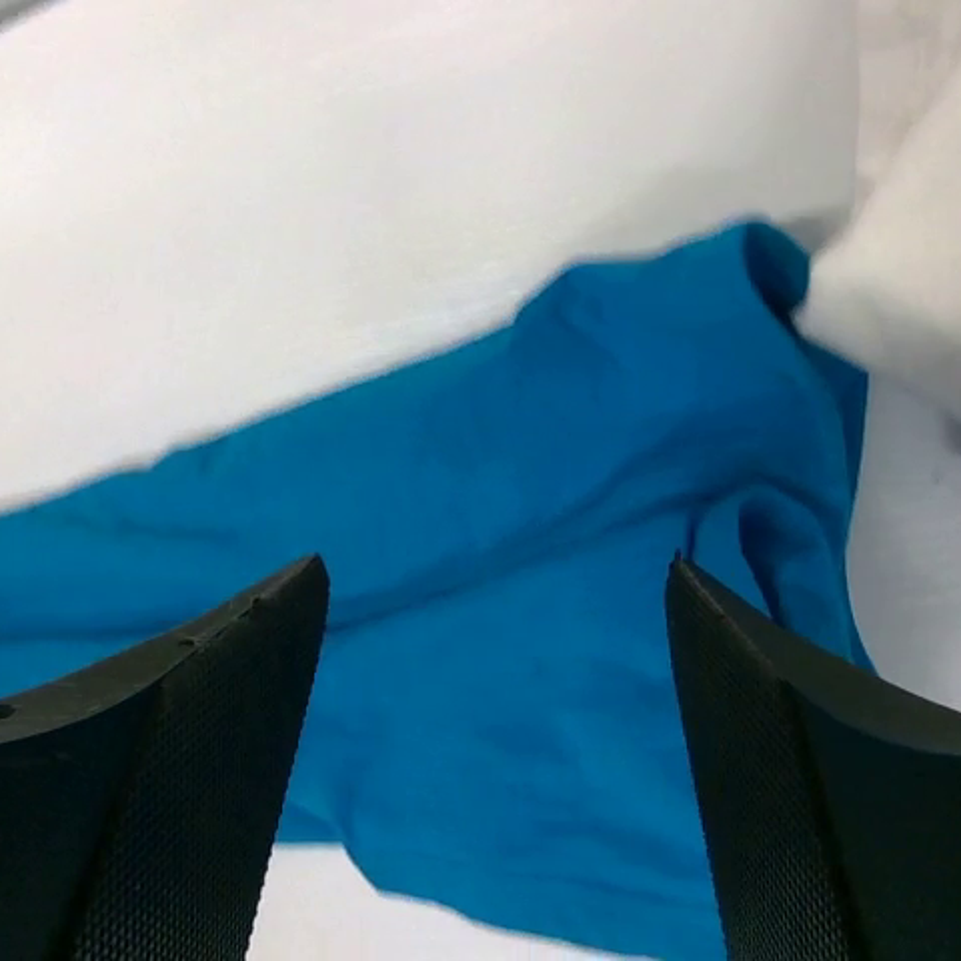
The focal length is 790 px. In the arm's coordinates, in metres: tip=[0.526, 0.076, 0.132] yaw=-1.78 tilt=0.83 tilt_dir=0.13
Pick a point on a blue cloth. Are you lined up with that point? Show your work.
Blue cloth: at (499, 495)
Spot straight below the gripper: (618, 505)
Offset right in the picture ≈ -0.039 m
Offset up in the picture ≈ 0.002 m
Picture right, in the arm's axes = (cos(yaw), sin(yaw)) = (cos(-1.78), sin(-1.78)) = (-0.208, -0.978)
Picture up, in the arm's axes = (-sin(yaw), cos(yaw)) = (0.978, -0.208)
Move = offset right · picture right + offset up · picture up = -0.039 · (-0.208, -0.978) + 0.002 · (0.978, -0.208) = (0.010, 0.038) m
New position = tip + move = (0.526, 0.076) + (0.010, 0.038) = (0.536, 0.114) m
Distance to move = √(0.010² + 0.038²) = 0.039 m
Lined up (within 0.02 m)? 0.039 ≥ 0.02, so no
